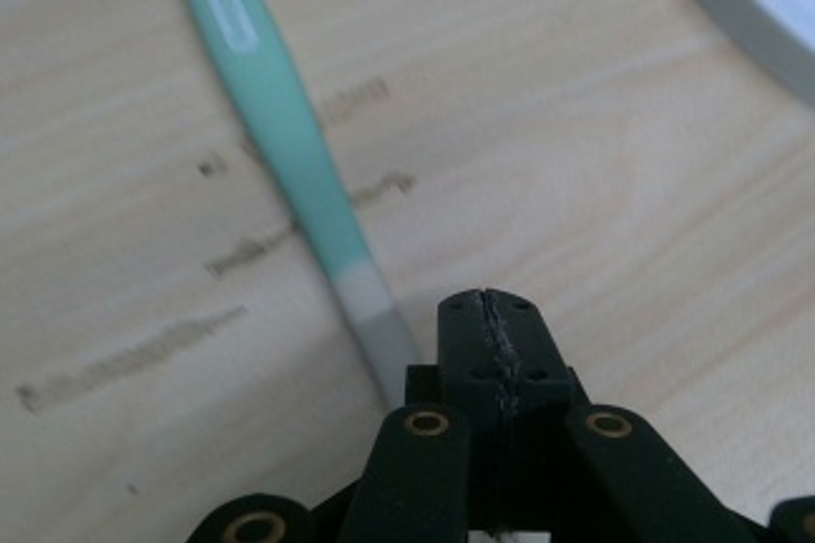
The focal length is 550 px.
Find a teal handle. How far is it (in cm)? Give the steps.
Position in the image: (272, 119)
Endpoints: (256, 142), (312, 114)
Apparent size = √((312 - 256)² + (142 - 114)²) = 63 px
Actual size ≈ 1.5 cm
Distance = focal length · actual size / apparent size = 550 · 1.5 / 63 = 13.1 cm
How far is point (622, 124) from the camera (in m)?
0.140
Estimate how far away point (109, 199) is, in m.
0.125
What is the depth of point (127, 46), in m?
0.137
